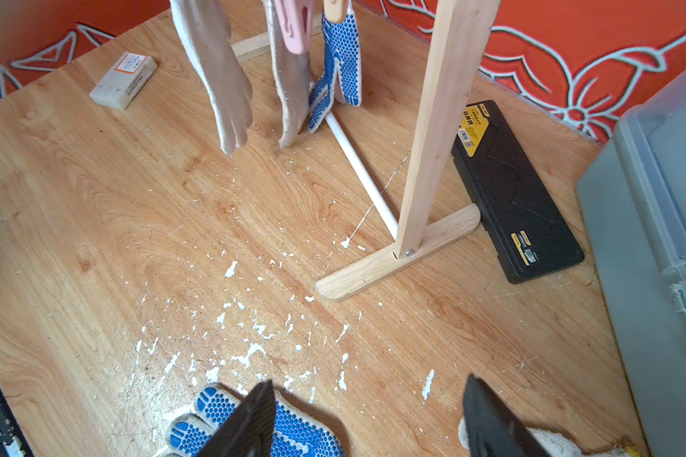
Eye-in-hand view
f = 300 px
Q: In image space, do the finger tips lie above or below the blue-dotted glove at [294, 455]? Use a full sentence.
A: In the 2D image, the finger tips are above the blue-dotted glove at [294, 455].
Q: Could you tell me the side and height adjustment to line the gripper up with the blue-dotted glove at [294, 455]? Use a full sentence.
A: Centering the claw on the blue-dotted glove at [294, 455] means moving it 0.072 m to the left and 0.213 m down.
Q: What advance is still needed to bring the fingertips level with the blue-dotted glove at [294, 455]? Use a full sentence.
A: The approach depth from the fingertips to the blue-dotted glove at [294, 455] is about 0.095 m.
